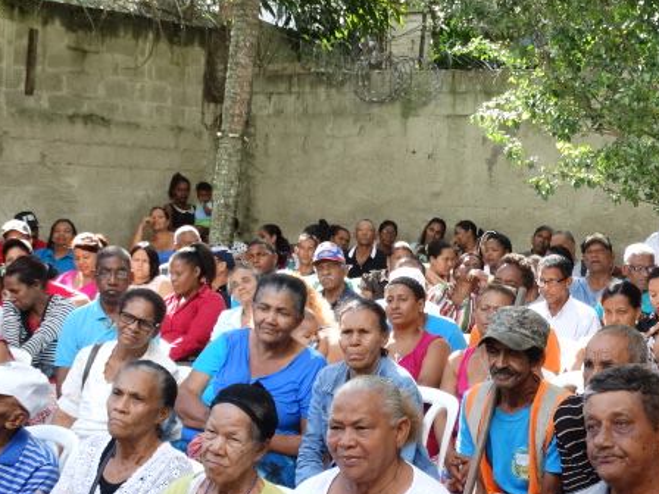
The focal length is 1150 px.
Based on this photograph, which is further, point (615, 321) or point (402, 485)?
point (615, 321)

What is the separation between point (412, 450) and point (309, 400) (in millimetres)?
962

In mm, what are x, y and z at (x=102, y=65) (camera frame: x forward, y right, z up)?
(13955, -2719, 2173)

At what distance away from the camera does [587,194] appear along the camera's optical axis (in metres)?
11.6

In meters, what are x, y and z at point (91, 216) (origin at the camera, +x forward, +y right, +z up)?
(13.98, -2.86, 0.36)

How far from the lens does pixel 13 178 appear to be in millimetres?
13243

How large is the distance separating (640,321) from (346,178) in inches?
292

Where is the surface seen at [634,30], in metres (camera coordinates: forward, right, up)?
(7.69, 2.05, 1.45)

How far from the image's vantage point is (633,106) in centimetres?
751

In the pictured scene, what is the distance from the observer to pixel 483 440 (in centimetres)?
432

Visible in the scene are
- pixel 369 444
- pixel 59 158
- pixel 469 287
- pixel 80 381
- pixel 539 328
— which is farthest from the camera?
pixel 59 158

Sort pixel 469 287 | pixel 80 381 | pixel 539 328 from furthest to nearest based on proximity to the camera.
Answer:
pixel 469 287
pixel 80 381
pixel 539 328

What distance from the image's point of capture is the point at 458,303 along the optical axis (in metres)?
8.20

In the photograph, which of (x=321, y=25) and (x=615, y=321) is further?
(x=321, y=25)

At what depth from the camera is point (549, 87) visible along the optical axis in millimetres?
8172

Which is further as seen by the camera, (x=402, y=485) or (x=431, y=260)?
(x=431, y=260)

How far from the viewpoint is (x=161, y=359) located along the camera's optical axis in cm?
560

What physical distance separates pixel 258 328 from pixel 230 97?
241 inches

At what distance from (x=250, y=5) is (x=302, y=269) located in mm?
2783

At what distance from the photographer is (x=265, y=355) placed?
17.7 ft

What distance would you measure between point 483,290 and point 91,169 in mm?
8593

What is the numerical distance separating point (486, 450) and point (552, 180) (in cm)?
510

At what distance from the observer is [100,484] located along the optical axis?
14.1 feet
